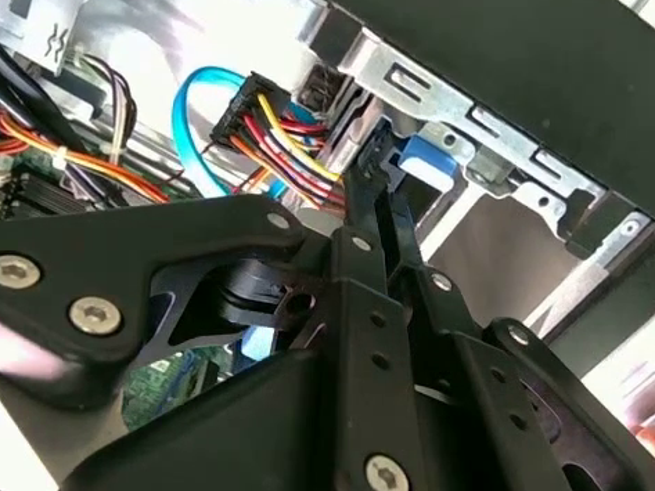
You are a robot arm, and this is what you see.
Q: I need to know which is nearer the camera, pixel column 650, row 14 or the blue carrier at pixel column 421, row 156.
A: the blue carrier at pixel column 421, row 156
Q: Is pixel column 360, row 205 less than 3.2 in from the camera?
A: nope
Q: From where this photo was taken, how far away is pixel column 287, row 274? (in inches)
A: 4.5 in
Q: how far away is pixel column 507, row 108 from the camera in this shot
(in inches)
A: 5.4 in
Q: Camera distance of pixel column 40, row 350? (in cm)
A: 6.5 cm
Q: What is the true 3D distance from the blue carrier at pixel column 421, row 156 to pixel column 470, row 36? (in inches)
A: 1.5 in
